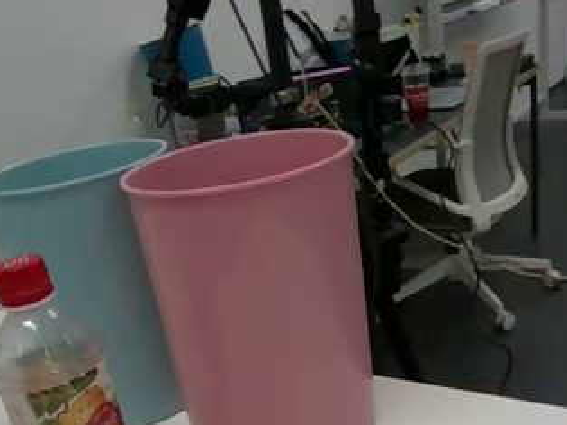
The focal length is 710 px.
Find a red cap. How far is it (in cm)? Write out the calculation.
Position in the image: (22, 281)
Edge pixels: (16, 258), (30, 305)
Span in pixels = √((30 - 16)² + (305 - 258)²) = 49 px
Actual span ≈ 2.8 cm
Distance from the camera = focal length × actual span / span in pixels = 710 × 2.8 / 49 = 40.6 cm
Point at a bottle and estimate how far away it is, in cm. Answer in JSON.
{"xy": [62, 406], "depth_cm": 40.8}
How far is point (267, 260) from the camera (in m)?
0.443
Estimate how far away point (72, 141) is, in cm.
196.7
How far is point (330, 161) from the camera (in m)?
0.443
